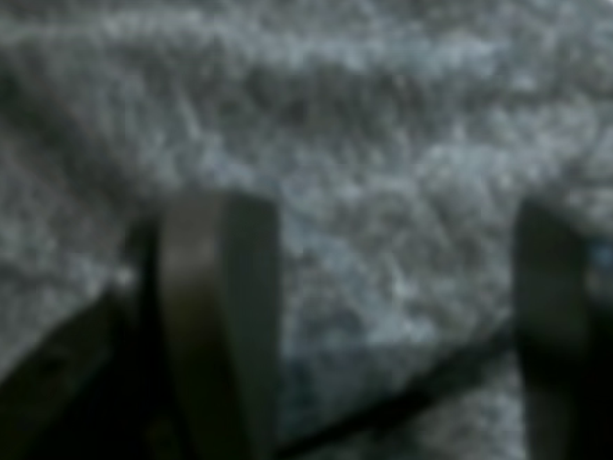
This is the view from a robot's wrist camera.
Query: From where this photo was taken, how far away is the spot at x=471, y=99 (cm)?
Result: 13.2
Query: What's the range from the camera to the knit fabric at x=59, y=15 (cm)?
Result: 14.4
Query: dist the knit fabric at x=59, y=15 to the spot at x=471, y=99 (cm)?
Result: 7.4
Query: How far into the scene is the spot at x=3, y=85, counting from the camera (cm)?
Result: 14.1
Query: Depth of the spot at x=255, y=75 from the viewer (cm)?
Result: 13.6
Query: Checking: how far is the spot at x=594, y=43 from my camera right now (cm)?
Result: 13.1
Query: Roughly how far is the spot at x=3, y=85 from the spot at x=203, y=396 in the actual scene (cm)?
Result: 8.0
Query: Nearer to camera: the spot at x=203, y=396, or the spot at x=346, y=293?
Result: spot at x=203, y=396
